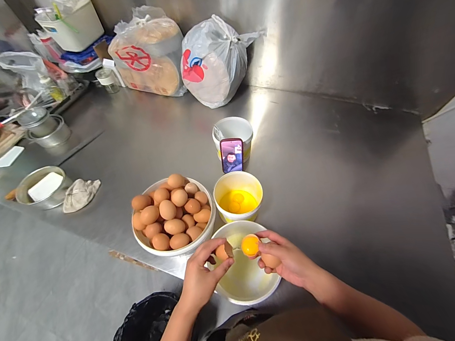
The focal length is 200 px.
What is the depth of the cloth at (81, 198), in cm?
76.5
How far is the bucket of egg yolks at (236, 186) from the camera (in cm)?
68.2
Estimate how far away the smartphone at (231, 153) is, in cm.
74.2
